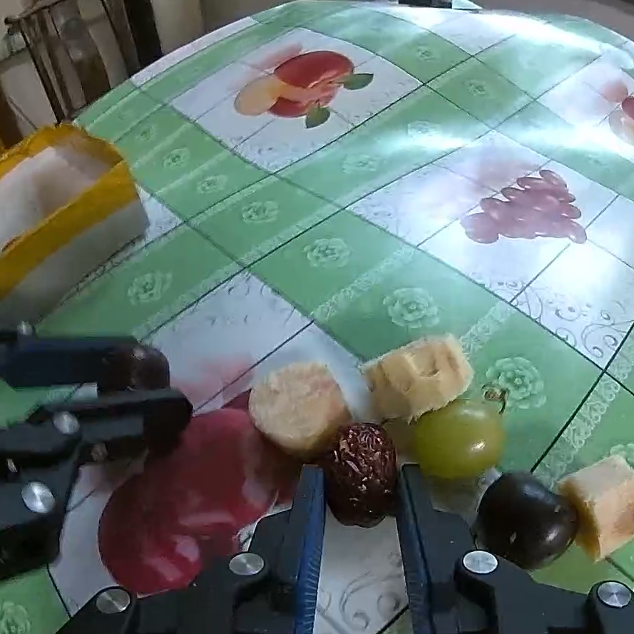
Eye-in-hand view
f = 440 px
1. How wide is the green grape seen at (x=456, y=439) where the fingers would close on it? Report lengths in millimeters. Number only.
26
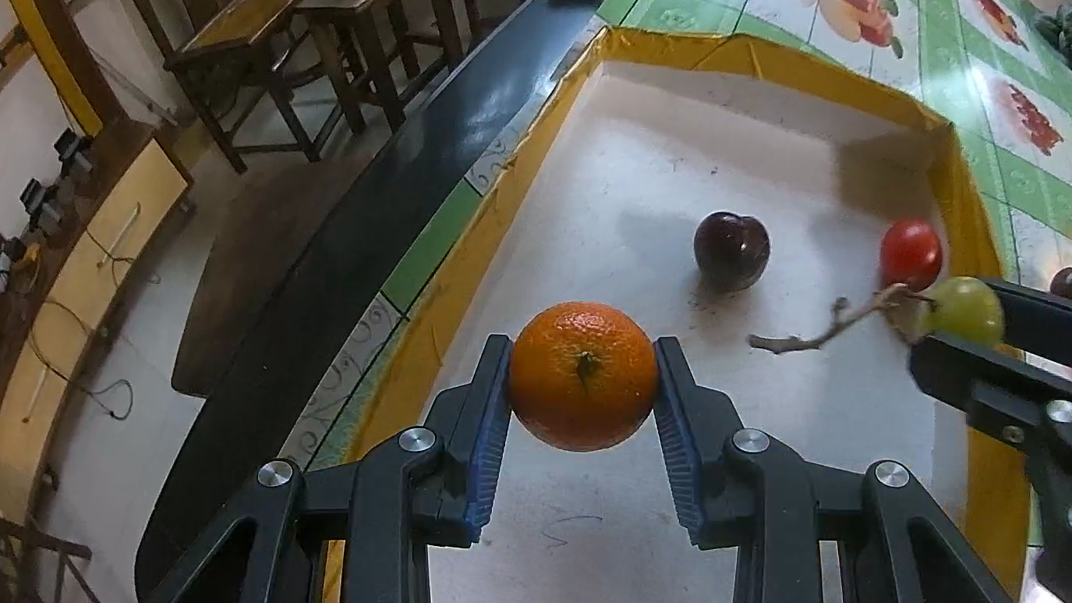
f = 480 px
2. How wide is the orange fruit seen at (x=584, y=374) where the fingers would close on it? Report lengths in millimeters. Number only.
33
